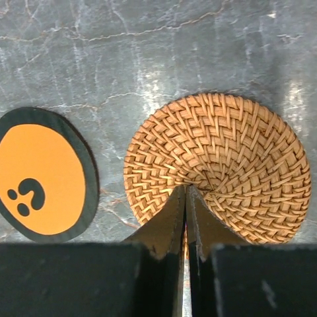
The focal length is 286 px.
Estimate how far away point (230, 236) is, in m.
0.084
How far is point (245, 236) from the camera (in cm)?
15.0
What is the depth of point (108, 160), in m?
0.165
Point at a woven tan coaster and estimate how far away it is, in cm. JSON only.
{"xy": [228, 149], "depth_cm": 14.2}
